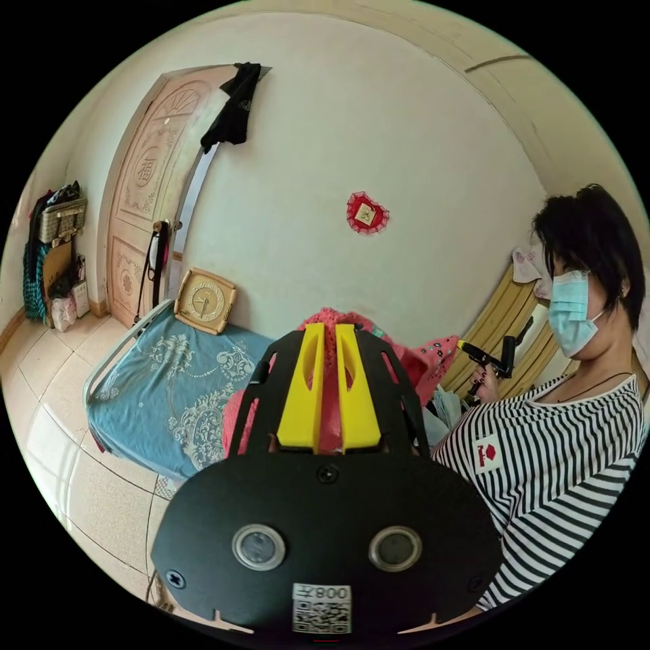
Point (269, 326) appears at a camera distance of 1.41 metres.
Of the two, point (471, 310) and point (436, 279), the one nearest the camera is point (436, 279).
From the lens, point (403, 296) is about 1.42 metres away.
